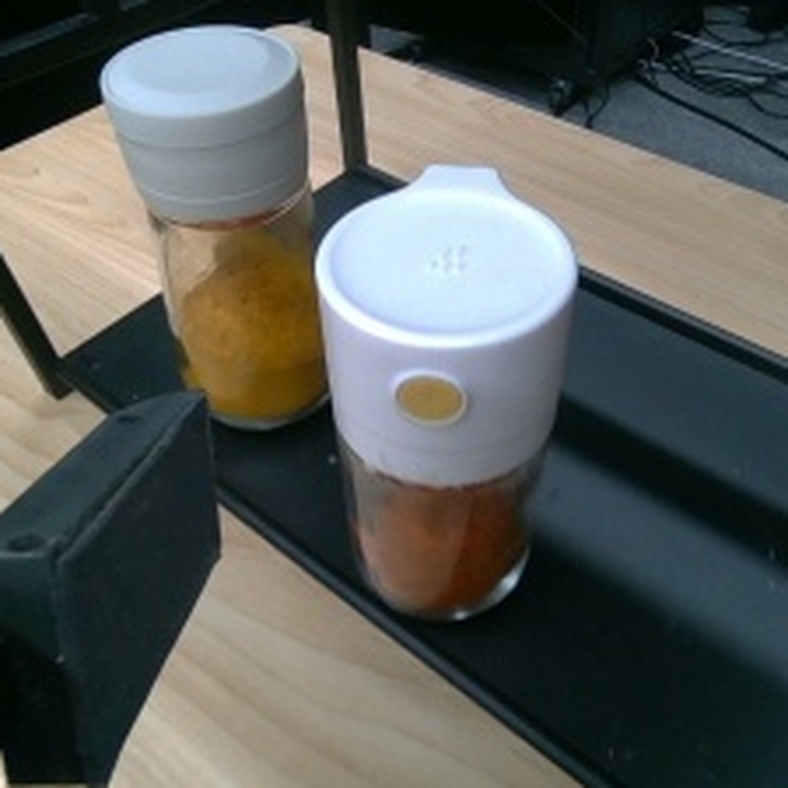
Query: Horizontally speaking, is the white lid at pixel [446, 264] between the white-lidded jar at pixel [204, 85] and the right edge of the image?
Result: yes
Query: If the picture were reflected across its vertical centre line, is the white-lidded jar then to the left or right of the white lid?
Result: right
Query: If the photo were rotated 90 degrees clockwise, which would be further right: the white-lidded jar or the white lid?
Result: the white-lidded jar
